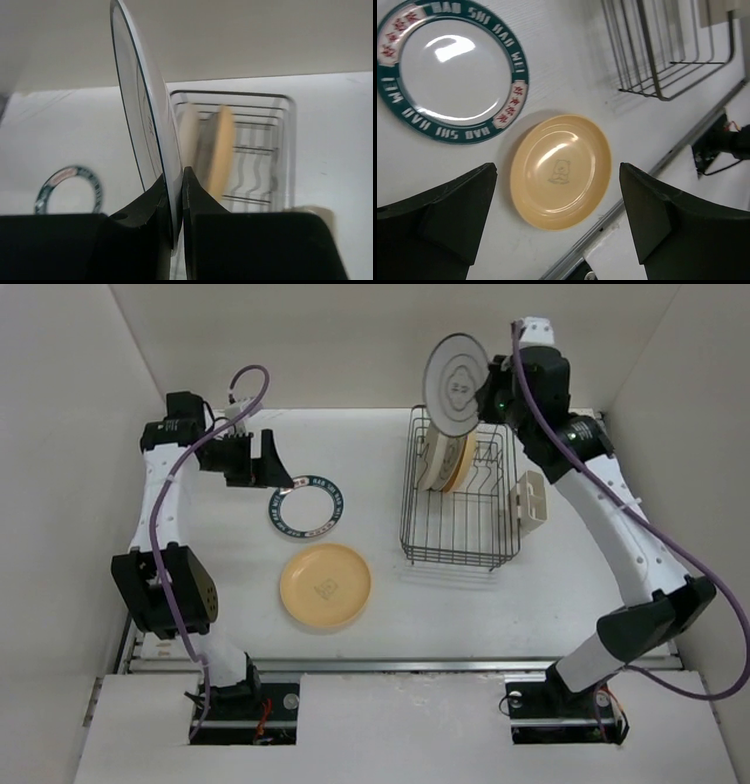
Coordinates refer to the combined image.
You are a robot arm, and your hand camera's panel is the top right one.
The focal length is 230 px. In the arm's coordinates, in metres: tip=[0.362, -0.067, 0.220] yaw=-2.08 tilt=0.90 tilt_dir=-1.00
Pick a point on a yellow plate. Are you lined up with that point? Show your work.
Yellow plate: pixel (560, 172)
Spot straight below the gripper: (489, 139)
Offset right in the image ≈ 0.123 m
Offset up in the image ≈ -0.067 m
Image right, in the arm's axes = (cos(yaw), sin(yaw)) = (cos(-2.08), sin(-2.08)) = (-0.487, -0.873)
Image up, in the arm's axes = (-sin(yaw), cos(yaw)) = (0.873, -0.487)
Move = offset right × image right + offset up × image up = 0.123 × (-0.487, -0.873) + (-0.067) × (0.873, -0.487) = (-0.118, -0.075) m
New position = tip + move = (0.362, -0.067) + (-0.118, -0.075) = (0.244, -0.142) m
Length of the move = √((-0.118)² + (-0.075)²) = 0.140 m
Lined up (within 0.02 m)? 0.140 ≥ 0.02, so no
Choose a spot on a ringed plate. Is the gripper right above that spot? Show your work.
Ringed plate: pixel (452, 70)
Spot straight below the gripper: (489, 139)
Offset right in the image ≈ -0.040 m
Offset up in the image ≈ 0.091 m
Image right, in the arm's axes = (cos(yaw), sin(yaw)) = (cos(-2.08), sin(-2.08)) = (-0.487, -0.873)
Image up, in the arm's axes = (-sin(yaw), cos(yaw)) = (0.873, -0.487)
Move = offset right × image right + offset up × image up = -0.040 × (-0.487, -0.873) + 0.091 × (0.873, -0.487) = (0.099, -0.009) m
New position = tip + move = (0.362, -0.067) + (0.099, -0.009) = (0.461, -0.076) m
Length of the move = √(0.099² + (-0.009)²) = 0.099 m
Lined up (within 0.02 m)? 0.099 ≥ 0.02, so no
